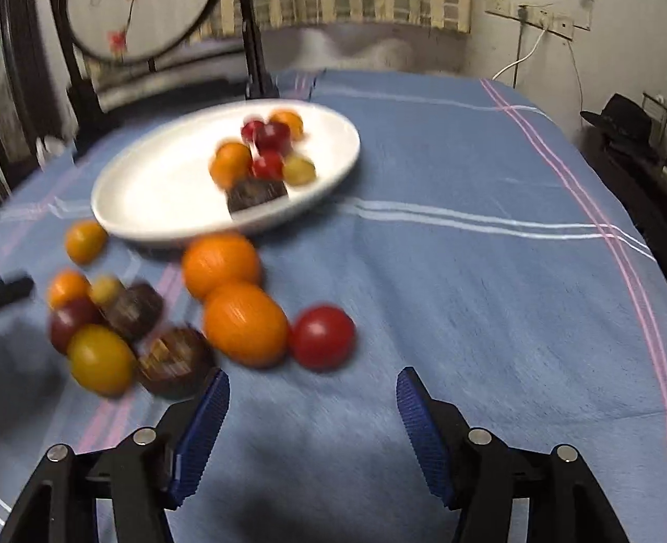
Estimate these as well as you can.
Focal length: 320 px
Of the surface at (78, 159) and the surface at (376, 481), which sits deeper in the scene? The surface at (78, 159).
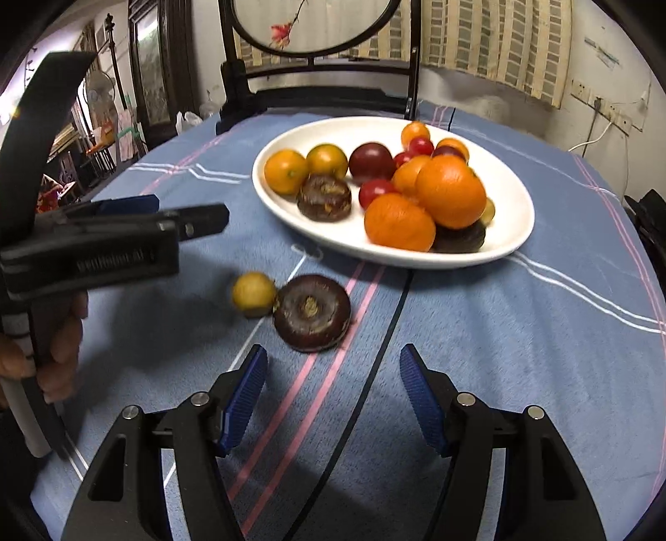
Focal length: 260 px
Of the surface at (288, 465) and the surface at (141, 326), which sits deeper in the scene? The surface at (141, 326).
